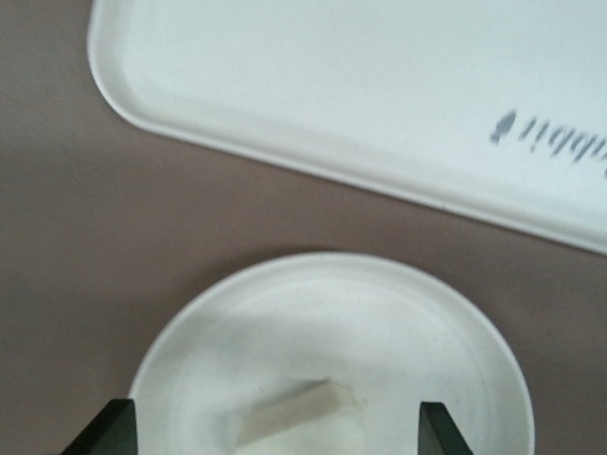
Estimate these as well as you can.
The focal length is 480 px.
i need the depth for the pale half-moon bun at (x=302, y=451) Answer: Around 21.3cm.
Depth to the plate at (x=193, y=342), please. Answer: It's about 23.0cm away.
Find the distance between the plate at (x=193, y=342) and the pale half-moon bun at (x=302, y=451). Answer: ~7.2cm
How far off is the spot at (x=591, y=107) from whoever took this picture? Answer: Somewhere near 22.7cm.
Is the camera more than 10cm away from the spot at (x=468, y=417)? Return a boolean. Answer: true
